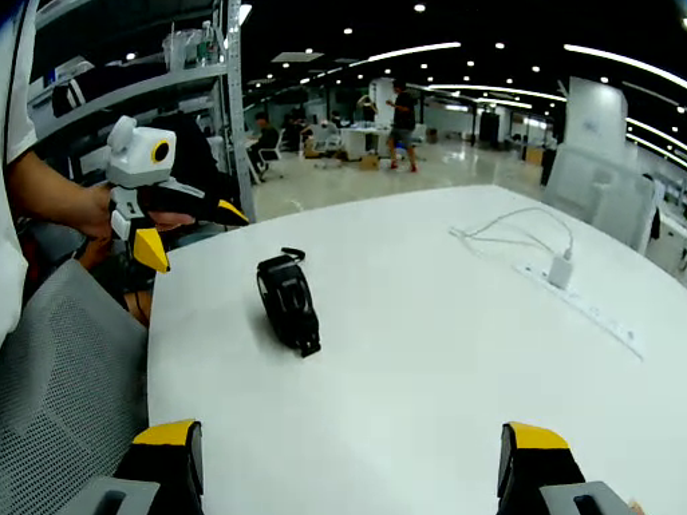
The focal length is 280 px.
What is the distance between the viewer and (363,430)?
206 millimetres

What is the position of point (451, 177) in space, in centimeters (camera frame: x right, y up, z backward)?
(147.6, 113.3, -360.5)

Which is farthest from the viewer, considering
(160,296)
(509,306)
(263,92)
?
(263,92)

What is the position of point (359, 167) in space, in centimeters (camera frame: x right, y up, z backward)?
(23.1, 133.8, -407.2)

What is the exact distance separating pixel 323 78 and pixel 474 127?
10.335 ft

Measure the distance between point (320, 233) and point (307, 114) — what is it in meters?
5.384

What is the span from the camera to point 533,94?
380.5 centimetres

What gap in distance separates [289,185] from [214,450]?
3419mm

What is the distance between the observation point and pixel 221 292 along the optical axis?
1.309 ft

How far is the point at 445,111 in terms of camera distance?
4863 mm

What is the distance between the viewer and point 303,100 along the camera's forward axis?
495.5 cm

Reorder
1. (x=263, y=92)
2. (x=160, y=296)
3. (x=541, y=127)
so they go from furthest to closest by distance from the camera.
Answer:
(x=263, y=92)
(x=541, y=127)
(x=160, y=296)

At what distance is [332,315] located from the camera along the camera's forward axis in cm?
33.8

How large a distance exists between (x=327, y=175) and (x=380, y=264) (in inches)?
136.42

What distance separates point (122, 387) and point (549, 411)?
0.476 meters

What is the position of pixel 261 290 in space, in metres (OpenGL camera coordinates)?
(-0.098, -0.039, -0.329)

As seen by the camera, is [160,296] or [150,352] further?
[160,296]

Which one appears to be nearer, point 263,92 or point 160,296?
point 160,296

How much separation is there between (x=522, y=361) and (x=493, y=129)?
5.809 m

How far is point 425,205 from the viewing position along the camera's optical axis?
685mm

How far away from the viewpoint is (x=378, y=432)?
0.666ft

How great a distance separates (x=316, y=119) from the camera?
16.437ft

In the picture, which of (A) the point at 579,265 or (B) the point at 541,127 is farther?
(B) the point at 541,127
